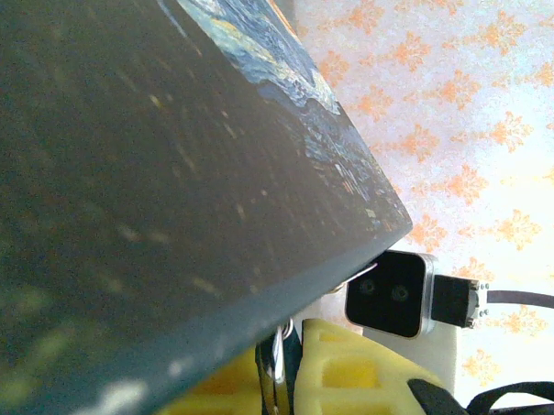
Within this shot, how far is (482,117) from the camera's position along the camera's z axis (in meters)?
0.529

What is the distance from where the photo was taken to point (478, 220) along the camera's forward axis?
21.32 inches

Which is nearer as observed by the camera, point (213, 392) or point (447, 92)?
point (213, 392)

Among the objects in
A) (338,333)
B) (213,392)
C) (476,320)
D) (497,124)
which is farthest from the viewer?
(497,124)

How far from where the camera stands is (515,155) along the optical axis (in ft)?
1.703

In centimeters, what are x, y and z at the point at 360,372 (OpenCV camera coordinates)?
(1.6, 3.2, 6.9)

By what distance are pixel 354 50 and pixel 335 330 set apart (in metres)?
0.587

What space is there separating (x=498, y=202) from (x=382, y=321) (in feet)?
1.462

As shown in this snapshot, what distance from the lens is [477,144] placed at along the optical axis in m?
0.534

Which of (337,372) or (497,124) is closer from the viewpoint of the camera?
(337,372)

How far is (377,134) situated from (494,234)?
23.2cm

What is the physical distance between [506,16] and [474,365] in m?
0.522

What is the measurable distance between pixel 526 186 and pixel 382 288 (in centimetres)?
45.6

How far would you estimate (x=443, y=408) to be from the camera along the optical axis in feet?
0.179

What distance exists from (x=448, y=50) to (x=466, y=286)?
48.5 centimetres

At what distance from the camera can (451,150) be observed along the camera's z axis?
0.547 meters

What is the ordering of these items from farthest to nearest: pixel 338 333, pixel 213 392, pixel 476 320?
pixel 476 320 > pixel 338 333 > pixel 213 392

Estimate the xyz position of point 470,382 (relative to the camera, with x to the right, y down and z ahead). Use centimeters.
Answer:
(30.5, 27.5, 56.3)

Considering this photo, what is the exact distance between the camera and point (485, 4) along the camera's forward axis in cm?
51.6

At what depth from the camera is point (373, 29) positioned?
57.1 cm

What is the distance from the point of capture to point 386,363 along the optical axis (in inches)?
2.66

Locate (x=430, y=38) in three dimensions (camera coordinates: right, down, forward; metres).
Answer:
(0.234, -0.258, 0.544)

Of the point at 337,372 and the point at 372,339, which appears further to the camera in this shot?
the point at 372,339
